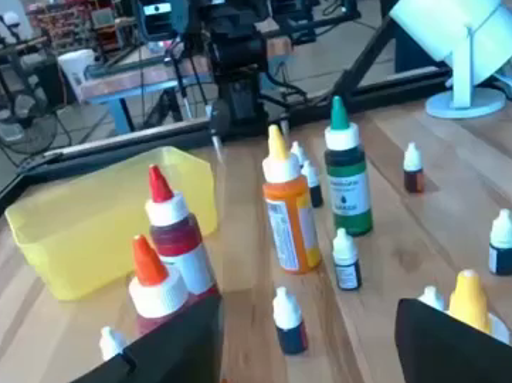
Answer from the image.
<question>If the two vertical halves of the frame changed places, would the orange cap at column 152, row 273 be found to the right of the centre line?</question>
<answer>Yes</answer>
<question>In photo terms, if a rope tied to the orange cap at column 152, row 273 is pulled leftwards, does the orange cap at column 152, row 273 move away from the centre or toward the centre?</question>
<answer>Away from the centre</answer>
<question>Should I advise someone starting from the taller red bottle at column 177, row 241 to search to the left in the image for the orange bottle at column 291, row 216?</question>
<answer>No</answer>
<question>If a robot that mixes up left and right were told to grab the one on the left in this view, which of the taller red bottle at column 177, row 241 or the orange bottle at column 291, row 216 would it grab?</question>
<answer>The orange bottle</answer>
